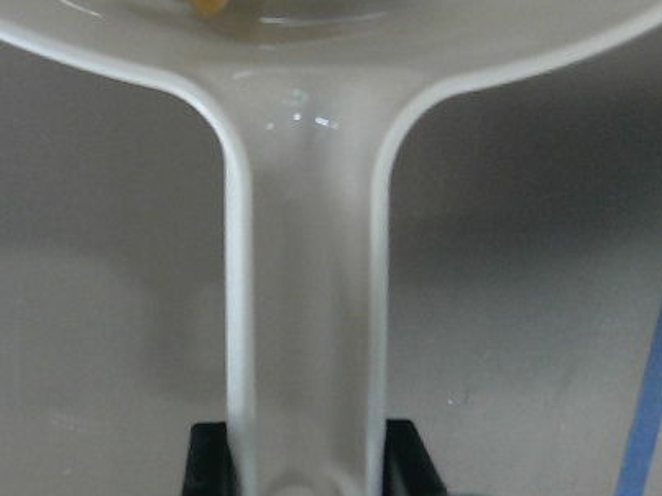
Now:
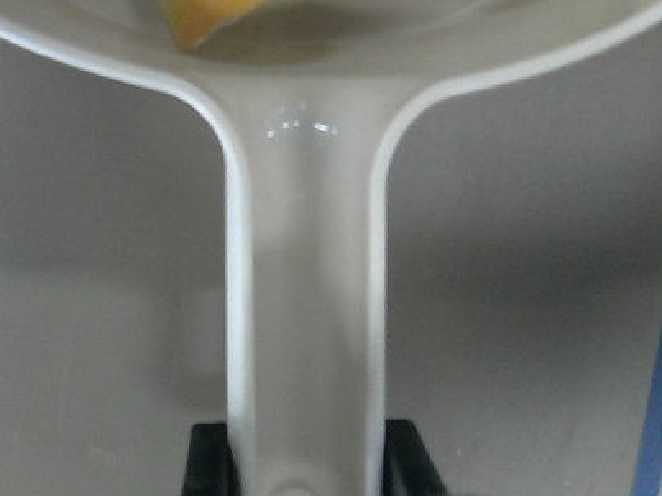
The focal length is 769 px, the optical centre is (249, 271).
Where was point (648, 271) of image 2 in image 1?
[659, 203]
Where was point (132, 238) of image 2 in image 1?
[82, 186]
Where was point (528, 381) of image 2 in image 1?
[525, 326]
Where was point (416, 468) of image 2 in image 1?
on the gripper
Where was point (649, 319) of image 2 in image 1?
[658, 255]
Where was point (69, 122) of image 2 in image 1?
out of view
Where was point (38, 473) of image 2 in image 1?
out of view
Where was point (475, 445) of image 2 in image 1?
[468, 394]
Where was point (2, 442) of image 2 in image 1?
out of view
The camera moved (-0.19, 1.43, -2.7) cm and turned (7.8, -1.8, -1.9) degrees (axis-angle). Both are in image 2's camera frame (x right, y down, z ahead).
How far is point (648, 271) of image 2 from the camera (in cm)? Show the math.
In image 1: (659, 203)
Lens distortion: small
Corrected for the turn = (659, 203) rotated by (-7.8, 1.8, 1.9) degrees = (690, 322)
Parallax in y = 322 - 271 = 51 px
Pixels from centre = 322 - 271 = 51 px
Depth = (focal length * move down - pixels from centre * move ahead) / parallax = (769 * 1.43 - 51 * (-2.7)) / 51 = (1099.67 - (-137.7)) / 51 = 1237.37 / 51 = 24.3 cm
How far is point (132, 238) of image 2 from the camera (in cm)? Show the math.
In image 1: (82, 186)
Lens distortion: small
Corrected for the turn = (82, 186) rotated by (-7.8, 1.8, 1.9) degrees = (109, 286)
Parallax in y = 286 - 238 = 48 px
Pixels from centre = 286 - 271 = 15 px
Depth = (focal length * move down - pixels from centre * move ahead) / parallax = (769 * 1.43 - 15 * (-2.7)) / 48 = (1099.67 - (-40.5)) / 48 = 1140.17 / 48 = 23.8 cm
